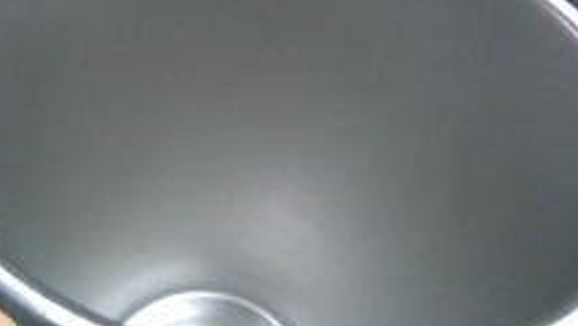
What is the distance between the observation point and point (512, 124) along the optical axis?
3.13 inches

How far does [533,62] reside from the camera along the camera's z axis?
3.01 inches

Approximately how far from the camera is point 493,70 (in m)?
0.082

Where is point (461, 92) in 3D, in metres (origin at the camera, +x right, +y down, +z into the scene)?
(0.024, -0.010, 0.086)

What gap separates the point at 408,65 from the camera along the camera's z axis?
0.091 m

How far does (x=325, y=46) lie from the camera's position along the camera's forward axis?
97 mm

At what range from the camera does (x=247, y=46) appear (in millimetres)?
98

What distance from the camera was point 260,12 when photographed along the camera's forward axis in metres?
0.095

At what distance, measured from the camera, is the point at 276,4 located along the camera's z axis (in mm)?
94

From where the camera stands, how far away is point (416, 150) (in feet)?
0.308

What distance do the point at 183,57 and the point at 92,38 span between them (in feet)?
0.057

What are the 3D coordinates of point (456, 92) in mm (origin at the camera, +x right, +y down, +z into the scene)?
(23, -10, 87)

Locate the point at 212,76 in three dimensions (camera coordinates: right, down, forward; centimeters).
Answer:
(-1.3, -1.5, 10.0)
